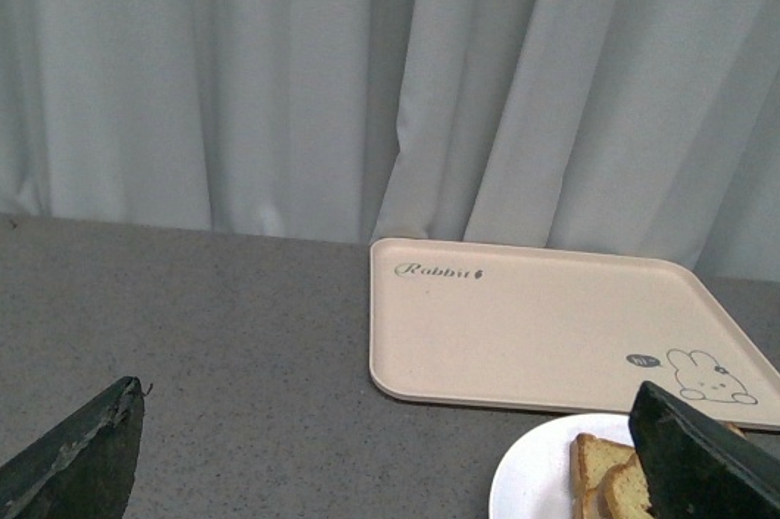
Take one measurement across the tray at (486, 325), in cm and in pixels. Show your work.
Real size ≈ 38.1 cm
Edge pixels: (372, 316), (756, 347)
Size in pixels = √((756 − 372)² + (347 − 316)²) = 385 px
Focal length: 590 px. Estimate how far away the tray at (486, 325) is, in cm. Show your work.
Depth = focal length × real size / size in pixels = 590 × 38.1 / 385 = 58.4 cm
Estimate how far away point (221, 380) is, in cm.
49.7
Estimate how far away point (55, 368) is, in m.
0.500
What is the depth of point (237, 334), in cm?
55.1
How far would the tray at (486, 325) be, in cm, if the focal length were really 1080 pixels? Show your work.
Depth = focal length × real size / size in pixels = 1080 × 38.1 / 385 = 106.9 cm
